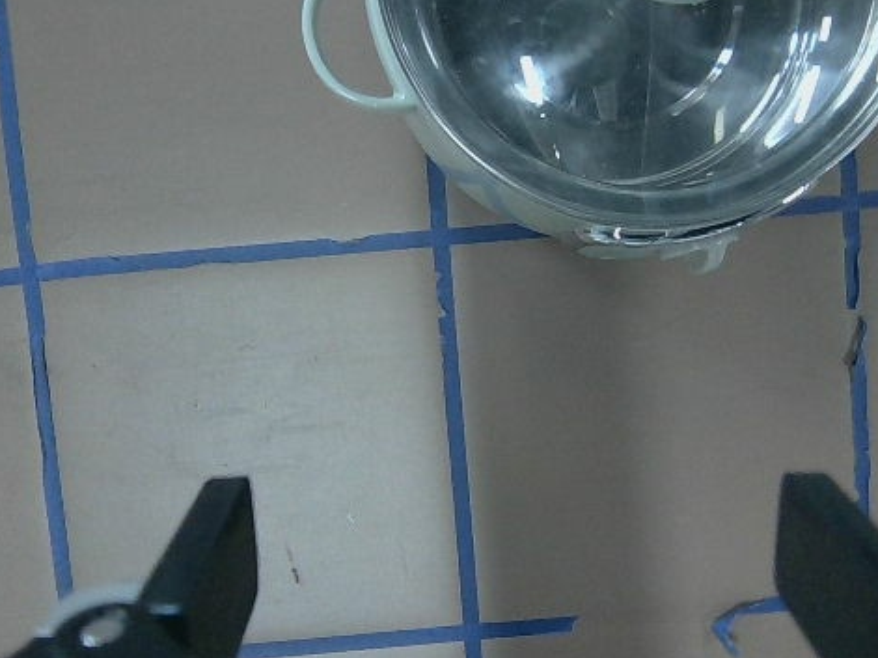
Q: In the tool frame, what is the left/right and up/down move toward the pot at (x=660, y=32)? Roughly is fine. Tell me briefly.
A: 90mm to the right and 109mm up, roughly.
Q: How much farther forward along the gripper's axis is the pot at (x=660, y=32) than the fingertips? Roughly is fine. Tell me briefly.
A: The pot at (x=660, y=32): 326mm.
